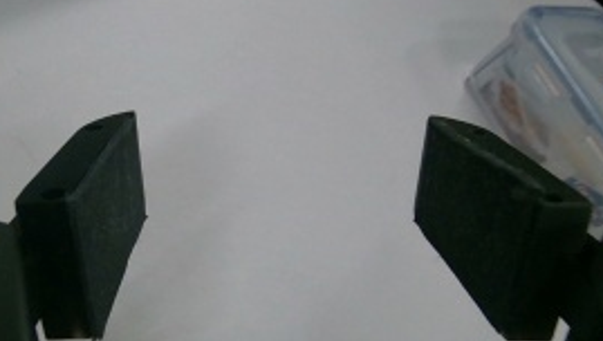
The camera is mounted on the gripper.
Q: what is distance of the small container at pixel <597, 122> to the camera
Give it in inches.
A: Maybe 9.3 inches.
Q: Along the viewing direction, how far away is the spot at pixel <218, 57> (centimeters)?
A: Approximately 21.7 centimeters.
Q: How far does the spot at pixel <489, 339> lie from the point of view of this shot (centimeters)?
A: About 21.0 centimeters.
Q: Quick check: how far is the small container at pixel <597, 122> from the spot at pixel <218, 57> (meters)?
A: 0.176 meters or so.
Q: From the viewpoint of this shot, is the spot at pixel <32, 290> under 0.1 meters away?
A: Yes
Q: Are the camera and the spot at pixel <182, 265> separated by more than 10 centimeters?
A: Yes
